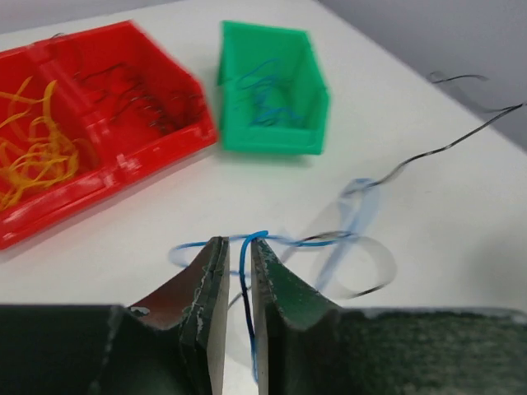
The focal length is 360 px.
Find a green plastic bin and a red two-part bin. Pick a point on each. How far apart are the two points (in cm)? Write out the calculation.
Green plastic bin: pixel (273, 115), depth ≈ 48.3 cm
Red two-part bin: pixel (128, 99), depth ≈ 45.2 cm
Difference across the image ≈ 18.7 cm
Depth difference = 48.3 - 45.2 = 3.1 cm
Total distance = sqrt(difference across the image^2 + depth difference^2) = sqrt(18.7^2 + 3.1^2) = 19.0 cm
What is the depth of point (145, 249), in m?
0.349
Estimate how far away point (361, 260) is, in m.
0.379
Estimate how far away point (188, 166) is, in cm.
41.8
